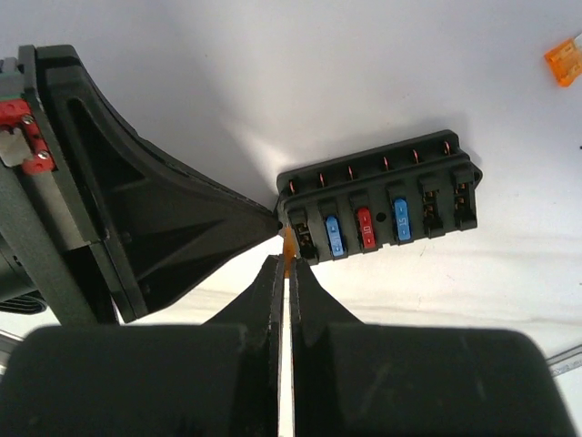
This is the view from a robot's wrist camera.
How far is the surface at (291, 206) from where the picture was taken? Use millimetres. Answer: About 172 mm from the camera.
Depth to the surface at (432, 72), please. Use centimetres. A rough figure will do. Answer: 17 cm, roughly.
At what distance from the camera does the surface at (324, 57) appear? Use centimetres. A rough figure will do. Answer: The surface at (324, 57) sits about 17 cm away.
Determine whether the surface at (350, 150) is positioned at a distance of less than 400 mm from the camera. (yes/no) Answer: Yes.
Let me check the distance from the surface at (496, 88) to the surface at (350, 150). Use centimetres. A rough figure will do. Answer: Approximately 8 cm.
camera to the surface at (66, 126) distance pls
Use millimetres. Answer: Close to 101 mm.
